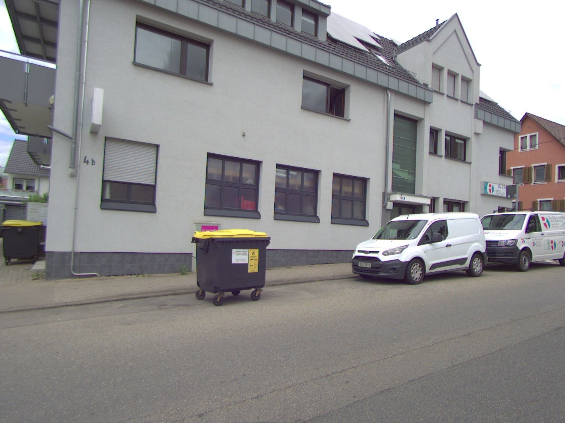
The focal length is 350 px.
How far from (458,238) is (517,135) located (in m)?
26.1

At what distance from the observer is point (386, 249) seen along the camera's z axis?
874cm

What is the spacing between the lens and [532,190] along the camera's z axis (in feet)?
94.7

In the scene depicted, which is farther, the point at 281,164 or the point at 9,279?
the point at 281,164

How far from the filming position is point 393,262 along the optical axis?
8608 millimetres

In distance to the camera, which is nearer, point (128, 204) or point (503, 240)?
point (128, 204)

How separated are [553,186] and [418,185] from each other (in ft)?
63.1

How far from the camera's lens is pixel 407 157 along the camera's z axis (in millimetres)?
15830

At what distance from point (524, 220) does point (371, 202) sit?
16.9 ft

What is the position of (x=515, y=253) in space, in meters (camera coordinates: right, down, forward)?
(7.53, 1.32, 11.56)

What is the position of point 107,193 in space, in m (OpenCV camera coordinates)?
(-4.61, -0.45, 8.97)

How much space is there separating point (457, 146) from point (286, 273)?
12.8 meters

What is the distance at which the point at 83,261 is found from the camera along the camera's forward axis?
27.9 feet

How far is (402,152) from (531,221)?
531cm

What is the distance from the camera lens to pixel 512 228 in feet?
38.3

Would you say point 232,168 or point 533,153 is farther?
point 533,153

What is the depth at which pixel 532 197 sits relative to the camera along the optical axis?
28870 millimetres

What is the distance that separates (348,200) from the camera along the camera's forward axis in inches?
532

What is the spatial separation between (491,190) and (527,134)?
52.0ft

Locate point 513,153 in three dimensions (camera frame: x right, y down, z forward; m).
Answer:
(19.34, -4.68, 29.95)

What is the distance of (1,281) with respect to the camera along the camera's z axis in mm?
7481

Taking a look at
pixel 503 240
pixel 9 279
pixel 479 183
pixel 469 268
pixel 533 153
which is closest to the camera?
pixel 9 279

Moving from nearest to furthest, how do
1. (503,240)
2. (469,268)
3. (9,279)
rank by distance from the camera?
(9,279), (469,268), (503,240)
